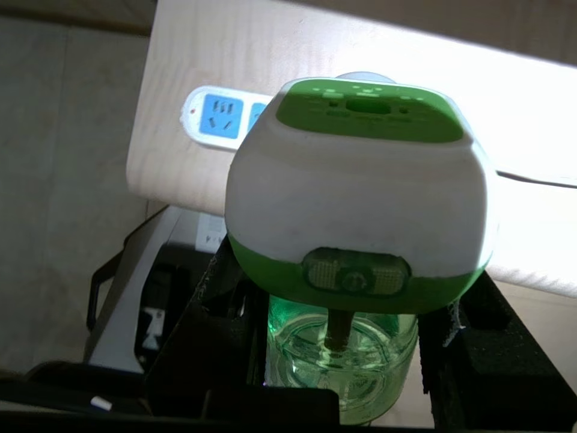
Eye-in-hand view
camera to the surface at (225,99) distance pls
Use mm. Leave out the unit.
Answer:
337
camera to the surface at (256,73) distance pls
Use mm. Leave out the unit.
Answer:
366
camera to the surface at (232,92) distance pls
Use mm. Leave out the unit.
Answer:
361
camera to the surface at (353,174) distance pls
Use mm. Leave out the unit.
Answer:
66
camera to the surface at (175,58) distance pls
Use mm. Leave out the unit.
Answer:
374
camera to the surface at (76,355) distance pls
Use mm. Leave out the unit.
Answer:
1220
